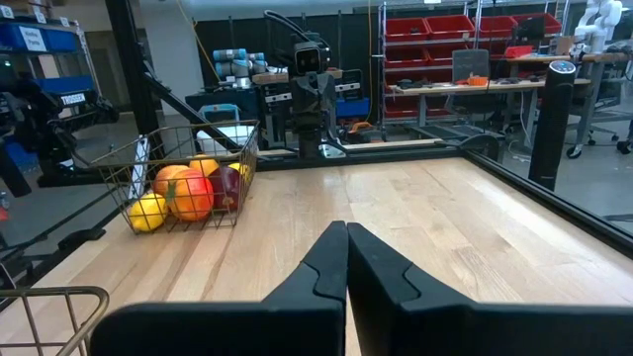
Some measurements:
Can u tell how long the red fruit at (225, 178) is
Measure in meters.
about 0.073 meters

the red fruit at (225, 178), width
Measure in meters.
about 0.044 meters

what depth is the red fruit at (225, 178) at
Measure in meters.
about 0.536 meters

